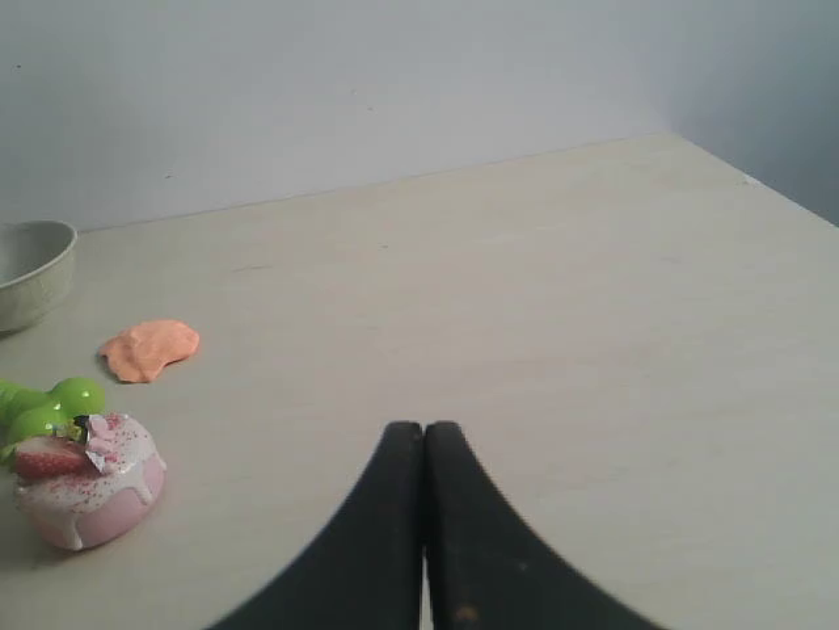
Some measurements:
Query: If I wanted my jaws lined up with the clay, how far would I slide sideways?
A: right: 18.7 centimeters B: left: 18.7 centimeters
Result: B
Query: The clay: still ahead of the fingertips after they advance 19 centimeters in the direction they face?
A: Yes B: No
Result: A
